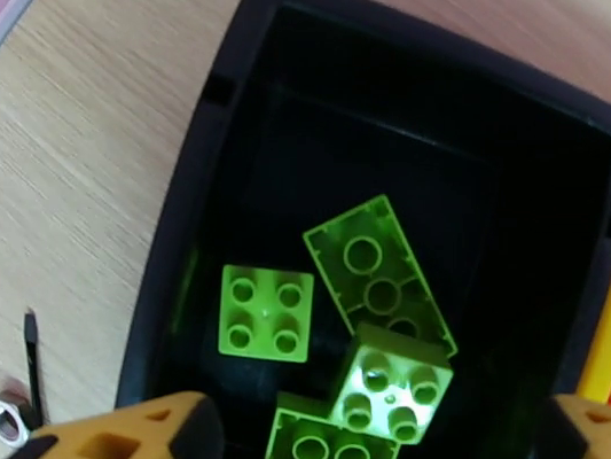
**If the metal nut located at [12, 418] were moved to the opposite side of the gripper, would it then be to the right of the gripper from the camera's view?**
Yes.

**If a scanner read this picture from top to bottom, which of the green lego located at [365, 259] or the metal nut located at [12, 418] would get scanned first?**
The green lego.

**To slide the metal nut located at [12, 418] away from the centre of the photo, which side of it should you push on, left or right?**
Right.

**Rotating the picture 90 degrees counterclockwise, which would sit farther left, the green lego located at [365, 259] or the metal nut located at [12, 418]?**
The green lego.

